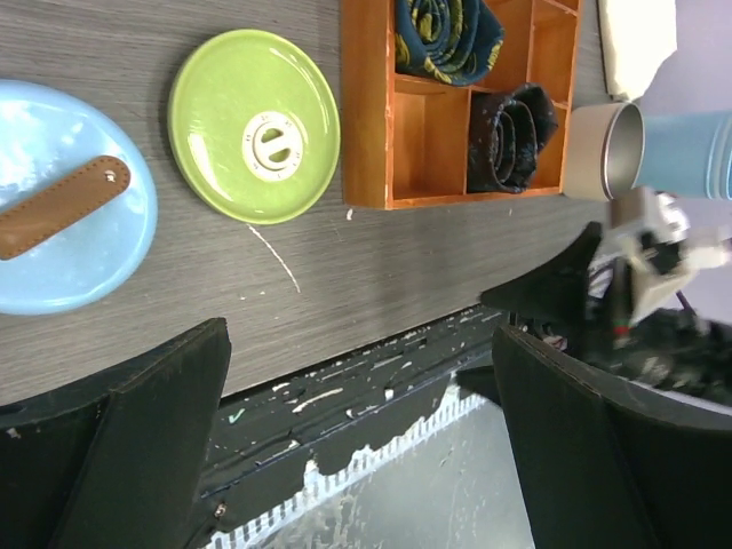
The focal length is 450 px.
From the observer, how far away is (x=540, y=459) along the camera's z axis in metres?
0.108

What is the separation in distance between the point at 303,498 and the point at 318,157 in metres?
0.277

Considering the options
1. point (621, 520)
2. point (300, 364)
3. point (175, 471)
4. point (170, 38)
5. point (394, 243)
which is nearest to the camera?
point (621, 520)

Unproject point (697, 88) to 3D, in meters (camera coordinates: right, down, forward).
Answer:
(0.515, -0.293, 0.692)

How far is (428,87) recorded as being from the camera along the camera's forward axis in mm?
326

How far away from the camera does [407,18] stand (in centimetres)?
28.3

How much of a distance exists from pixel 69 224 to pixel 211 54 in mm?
120

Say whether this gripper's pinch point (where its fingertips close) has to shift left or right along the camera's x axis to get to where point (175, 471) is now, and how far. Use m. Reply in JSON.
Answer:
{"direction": "left", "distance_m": 0.043}

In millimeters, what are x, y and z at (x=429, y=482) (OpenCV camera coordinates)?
(70, 229, 498)

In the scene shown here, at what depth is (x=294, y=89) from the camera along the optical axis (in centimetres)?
28.6

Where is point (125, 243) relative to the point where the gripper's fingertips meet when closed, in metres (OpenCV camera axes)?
(-0.121, -0.034, 0.078)

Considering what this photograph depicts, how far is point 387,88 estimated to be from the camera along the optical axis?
0.291m

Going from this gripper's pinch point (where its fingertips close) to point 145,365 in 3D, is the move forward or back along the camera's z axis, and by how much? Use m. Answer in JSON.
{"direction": "back", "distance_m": 0.050}

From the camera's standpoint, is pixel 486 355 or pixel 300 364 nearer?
pixel 300 364

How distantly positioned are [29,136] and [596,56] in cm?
62.2

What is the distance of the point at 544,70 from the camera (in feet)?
1.481

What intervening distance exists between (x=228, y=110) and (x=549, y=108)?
10.29 inches

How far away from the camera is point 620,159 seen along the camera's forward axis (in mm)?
569

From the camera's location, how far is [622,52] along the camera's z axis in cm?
57.4

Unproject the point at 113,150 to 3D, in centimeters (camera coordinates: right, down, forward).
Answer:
(-12.3, -6.2, 21.7)

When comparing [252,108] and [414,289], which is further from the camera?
[414,289]

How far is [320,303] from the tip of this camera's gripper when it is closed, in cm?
20.4

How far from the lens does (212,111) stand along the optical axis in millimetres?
254

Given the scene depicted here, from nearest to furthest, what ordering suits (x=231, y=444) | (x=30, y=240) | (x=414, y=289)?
(x=30, y=240) < (x=231, y=444) < (x=414, y=289)

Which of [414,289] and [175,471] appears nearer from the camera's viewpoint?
[175,471]

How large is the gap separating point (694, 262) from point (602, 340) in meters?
0.068

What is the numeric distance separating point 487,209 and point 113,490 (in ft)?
1.463
